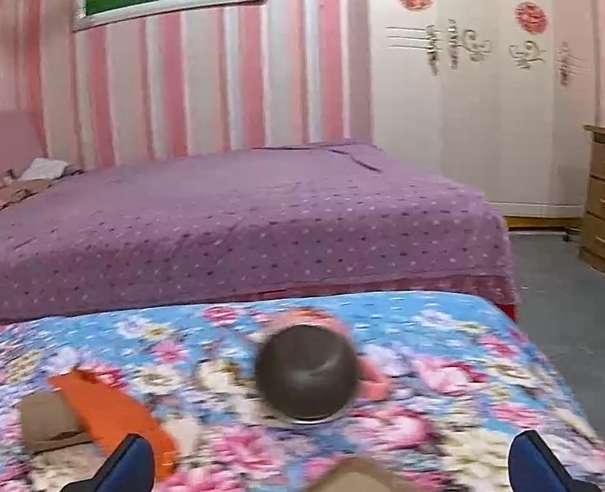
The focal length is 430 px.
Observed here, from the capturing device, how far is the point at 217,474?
0.815 ft

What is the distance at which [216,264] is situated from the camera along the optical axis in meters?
0.98

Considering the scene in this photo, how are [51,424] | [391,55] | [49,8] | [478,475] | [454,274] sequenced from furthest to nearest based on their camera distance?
1. [49,8]
2. [391,55]
3. [454,274]
4. [51,424]
5. [478,475]

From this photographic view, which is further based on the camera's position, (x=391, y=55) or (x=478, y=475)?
(x=391, y=55)

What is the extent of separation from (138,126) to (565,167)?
2.83 meters

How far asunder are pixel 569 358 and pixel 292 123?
7.404ft

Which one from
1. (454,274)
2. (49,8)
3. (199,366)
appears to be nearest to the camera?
(199,366)

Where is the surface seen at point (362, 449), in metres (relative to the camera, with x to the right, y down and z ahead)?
(0.039, 0.134, 0.264)

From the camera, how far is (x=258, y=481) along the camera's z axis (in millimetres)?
242

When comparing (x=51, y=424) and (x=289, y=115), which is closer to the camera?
(x=51, y=424)

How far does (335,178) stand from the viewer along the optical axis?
131.0 centimetres

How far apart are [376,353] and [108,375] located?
0.789 ft

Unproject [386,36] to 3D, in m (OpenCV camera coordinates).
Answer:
(0.431, -1.165, 2.160)

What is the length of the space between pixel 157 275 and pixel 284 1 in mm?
2379

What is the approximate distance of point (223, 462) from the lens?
0.26 meters

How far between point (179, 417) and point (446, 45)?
2.46m

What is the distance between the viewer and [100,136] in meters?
2.74

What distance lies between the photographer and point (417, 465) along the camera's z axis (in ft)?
0.79

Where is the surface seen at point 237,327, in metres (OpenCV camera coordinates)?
(-0.063, 0.077, 0.409)

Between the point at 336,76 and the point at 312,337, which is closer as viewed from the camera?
the point at 312,337

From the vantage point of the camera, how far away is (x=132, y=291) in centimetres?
97.7

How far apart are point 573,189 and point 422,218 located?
2.12m

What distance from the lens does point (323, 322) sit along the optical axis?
0.951 ft
